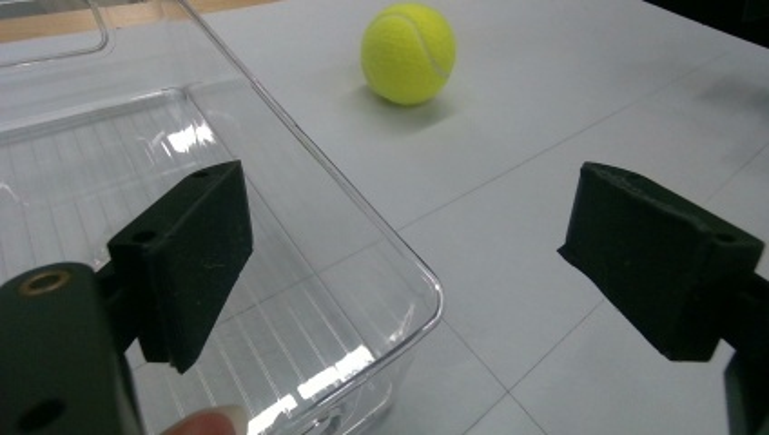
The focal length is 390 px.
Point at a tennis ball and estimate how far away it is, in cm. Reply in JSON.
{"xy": [407, 46], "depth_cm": 24.8}
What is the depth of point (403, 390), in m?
0.16
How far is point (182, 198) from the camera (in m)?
0.08
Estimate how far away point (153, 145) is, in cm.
23.6
